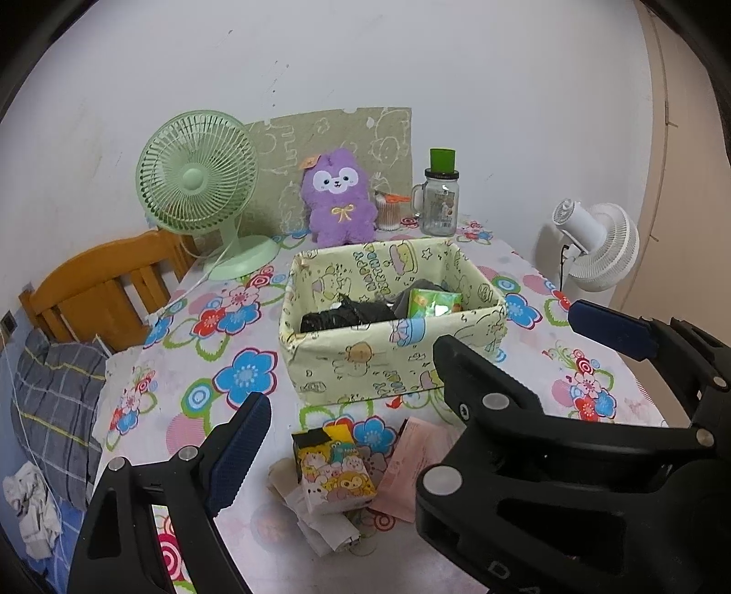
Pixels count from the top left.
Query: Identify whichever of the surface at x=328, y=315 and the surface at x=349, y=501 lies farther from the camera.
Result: The surface at x=328, y=315.
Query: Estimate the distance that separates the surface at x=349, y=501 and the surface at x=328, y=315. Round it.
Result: Approx. 15 centimetres.
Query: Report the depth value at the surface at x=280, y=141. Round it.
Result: Approx. 50 centimetres.
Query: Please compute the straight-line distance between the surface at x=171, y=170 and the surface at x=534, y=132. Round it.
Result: Approx. 85 centimetres.
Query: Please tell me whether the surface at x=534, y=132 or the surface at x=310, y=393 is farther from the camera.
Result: The surface at x=534, y=132.
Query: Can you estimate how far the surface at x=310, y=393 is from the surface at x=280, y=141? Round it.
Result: Approx. 54 centimetres.
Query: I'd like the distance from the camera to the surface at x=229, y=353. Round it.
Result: Approx. 33 centimetres.
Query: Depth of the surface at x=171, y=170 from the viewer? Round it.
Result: Approx. 30 centimetres.
